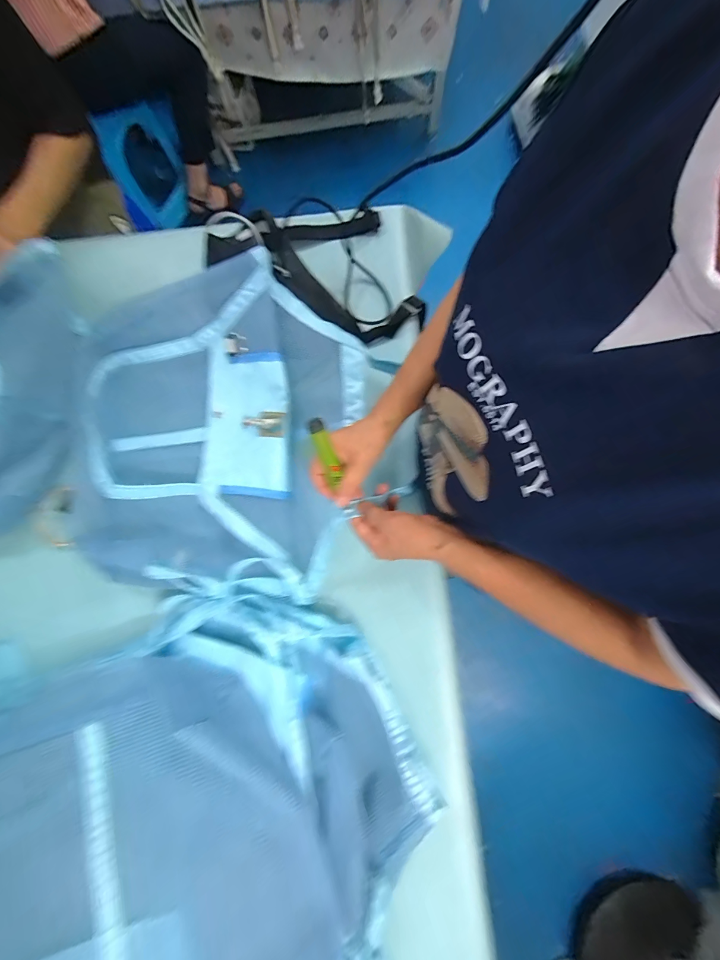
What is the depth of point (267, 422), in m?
0.482
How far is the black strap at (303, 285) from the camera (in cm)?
53.2
